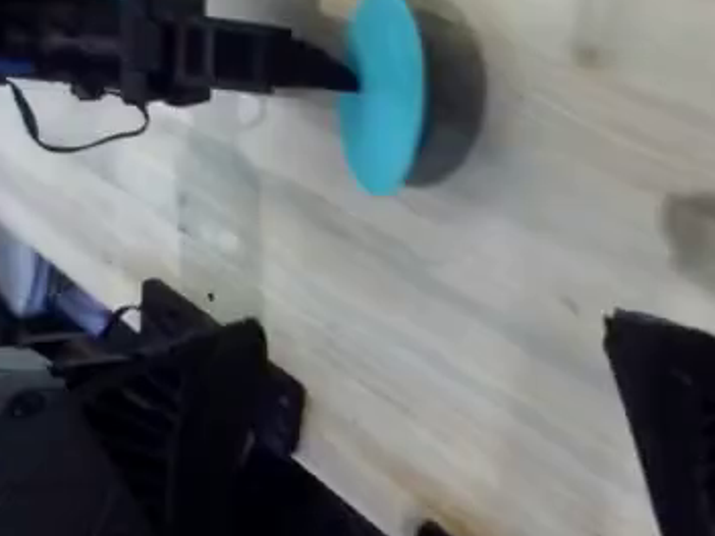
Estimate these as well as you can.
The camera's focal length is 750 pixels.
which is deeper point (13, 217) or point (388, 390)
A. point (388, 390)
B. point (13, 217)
B
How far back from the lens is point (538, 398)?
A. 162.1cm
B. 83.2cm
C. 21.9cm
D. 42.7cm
D
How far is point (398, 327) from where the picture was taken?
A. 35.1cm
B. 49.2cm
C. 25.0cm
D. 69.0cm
B
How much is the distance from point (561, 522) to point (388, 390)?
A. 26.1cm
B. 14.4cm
B
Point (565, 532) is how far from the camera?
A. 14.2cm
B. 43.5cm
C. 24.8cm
B
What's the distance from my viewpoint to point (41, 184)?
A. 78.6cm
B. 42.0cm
A
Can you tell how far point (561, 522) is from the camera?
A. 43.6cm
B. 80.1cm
A
